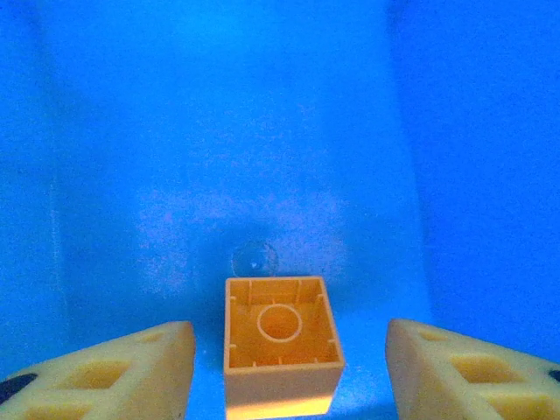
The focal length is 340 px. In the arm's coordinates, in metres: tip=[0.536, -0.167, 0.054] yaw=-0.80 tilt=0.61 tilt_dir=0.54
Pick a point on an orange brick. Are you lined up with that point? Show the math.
Orange brick: at (282, 342)
Where the gripper would land if it went straight down: (285, 334)
Error right in the picture ≈ -0.001 m
Error up in the picture ≈ -0.001 m
Picture right, in the arm's axes = (cos(yaw), sin(yaw)) = (cos(-0.80), sin(-0.80)) = (0.697, -0.717)
Picture up, in the arm's axes = (-sin(yaw), cos(yaw)) = (0.717, 0.697)
Move = error right × picture right + error up × picture up = -0.001 × (0.697, -0.717) + (-0.001) × (0.717, 0.697) = (-0.001, 0.000) m
New position = tip + move = (0.536, -0.167) + (-0.001, 0.000) = (0.535, -0.167) m
Distance to move = √((-0.001)² + 0.000²) = 0.001 m
Lined up (within 0.02 m)? 0.001 < 0.02, so yes
